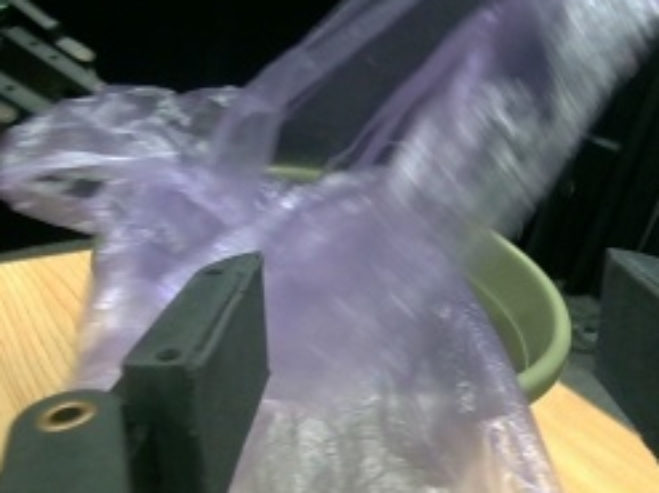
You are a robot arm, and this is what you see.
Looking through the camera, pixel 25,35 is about 11 inches away.
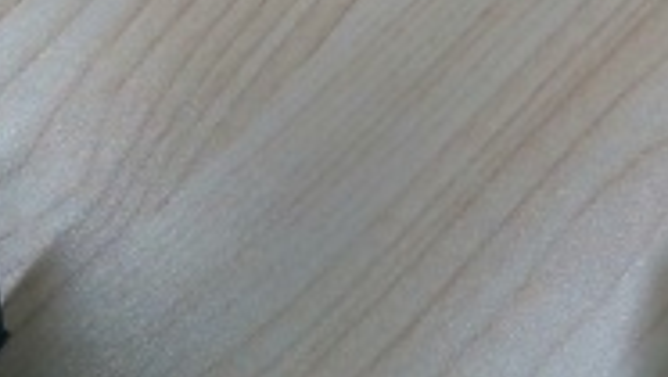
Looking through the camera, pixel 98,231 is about 4 inches away.
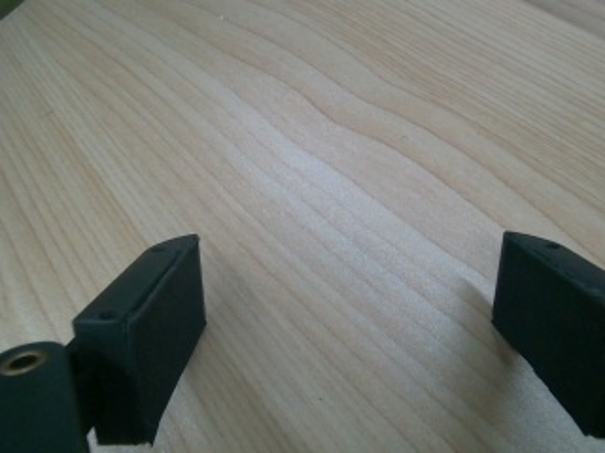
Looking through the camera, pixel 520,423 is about 4 inches away.
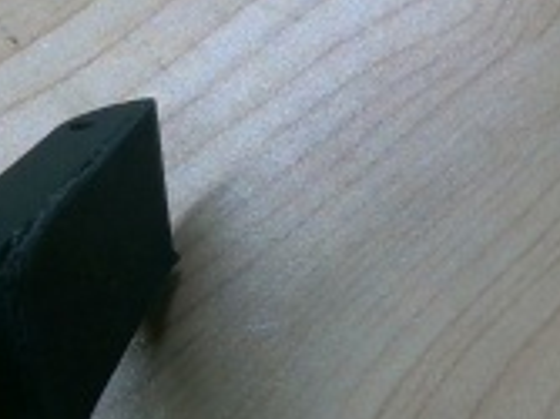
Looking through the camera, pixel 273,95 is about 5 inches away.
